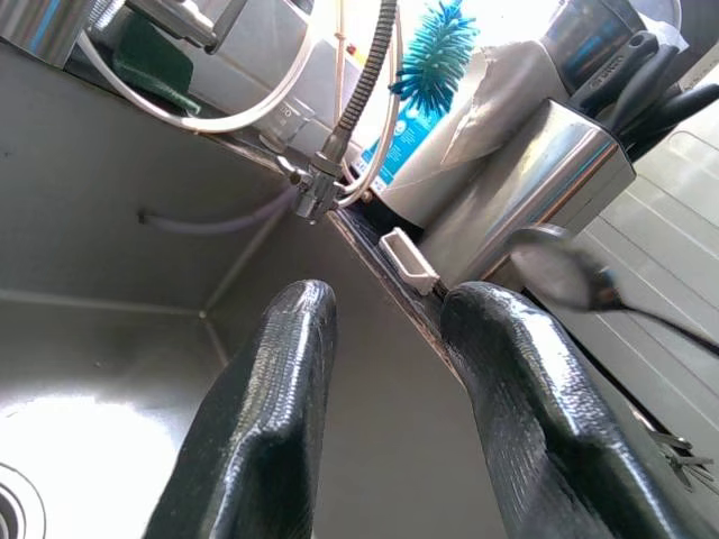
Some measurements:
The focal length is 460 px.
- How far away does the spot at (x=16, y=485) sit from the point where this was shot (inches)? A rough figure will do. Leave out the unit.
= 13
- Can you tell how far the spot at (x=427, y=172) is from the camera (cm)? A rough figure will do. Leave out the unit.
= 50
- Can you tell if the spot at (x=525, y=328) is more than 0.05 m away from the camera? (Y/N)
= Y
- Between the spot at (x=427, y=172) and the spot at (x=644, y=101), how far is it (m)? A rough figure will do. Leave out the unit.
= 0.23
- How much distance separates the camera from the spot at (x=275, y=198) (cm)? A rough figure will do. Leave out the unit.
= 50
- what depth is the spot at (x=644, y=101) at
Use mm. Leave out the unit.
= 448
